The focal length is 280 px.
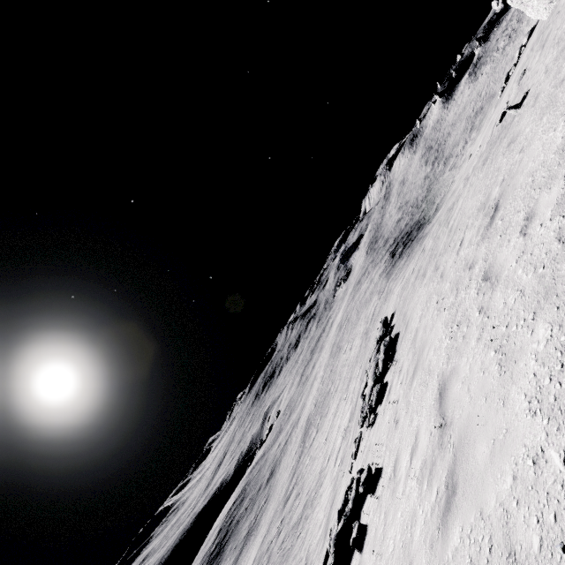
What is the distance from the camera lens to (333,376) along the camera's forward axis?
38250 millimetres

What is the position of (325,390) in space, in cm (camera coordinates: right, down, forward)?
(597, 1507, 3938)

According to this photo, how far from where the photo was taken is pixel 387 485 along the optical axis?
5926 millimetres

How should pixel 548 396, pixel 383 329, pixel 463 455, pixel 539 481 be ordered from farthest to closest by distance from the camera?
pixel 383 329
pixel 463 455
pixel 548 396
pixel 539 481

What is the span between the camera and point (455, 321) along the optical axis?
568 cm

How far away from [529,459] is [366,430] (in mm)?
9658

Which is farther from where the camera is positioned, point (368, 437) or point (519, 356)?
point (368, 437)

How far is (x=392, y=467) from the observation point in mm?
6043

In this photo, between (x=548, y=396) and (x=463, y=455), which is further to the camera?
(x=463, y=455)

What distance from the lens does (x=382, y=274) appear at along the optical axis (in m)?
38.4

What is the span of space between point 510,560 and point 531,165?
20.4 ft

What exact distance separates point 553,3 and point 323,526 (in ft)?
98.1

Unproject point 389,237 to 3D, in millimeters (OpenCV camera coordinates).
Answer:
(26910, -11406, 70875)

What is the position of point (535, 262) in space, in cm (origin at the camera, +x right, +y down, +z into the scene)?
(318, -25, 355)

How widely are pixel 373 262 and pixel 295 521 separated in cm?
5399

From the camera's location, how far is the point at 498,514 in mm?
2324

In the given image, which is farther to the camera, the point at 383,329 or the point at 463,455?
the point at 383,329

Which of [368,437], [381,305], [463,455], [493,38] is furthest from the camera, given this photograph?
[493,38]

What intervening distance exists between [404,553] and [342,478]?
52.7 ft

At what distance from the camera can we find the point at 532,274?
3480 millimetres

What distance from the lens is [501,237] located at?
5227 mm

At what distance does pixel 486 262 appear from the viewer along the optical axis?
541 centimetres

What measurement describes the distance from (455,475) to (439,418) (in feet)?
4.23
